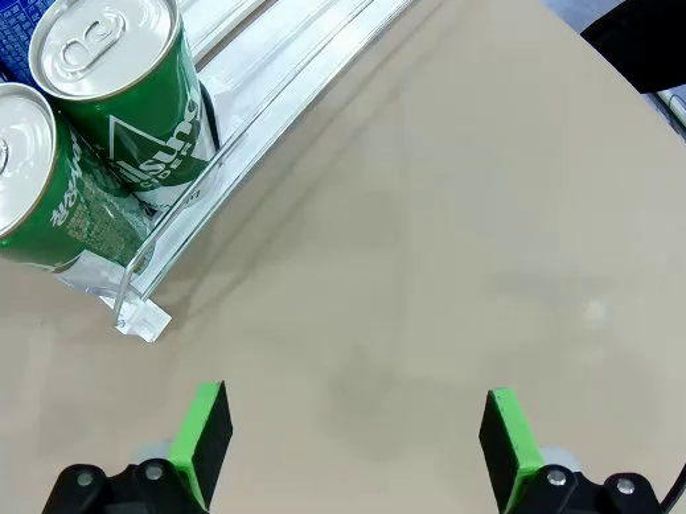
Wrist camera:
- the green cans at <118, 66> camera range: 5 inches
- point <272, 169> distance from viewpoint: 11 inches
- sensor-to-point <405, 456> distance: 10 inches
- point <76, 488> or point <119, 301> farther away: point <119, 301>
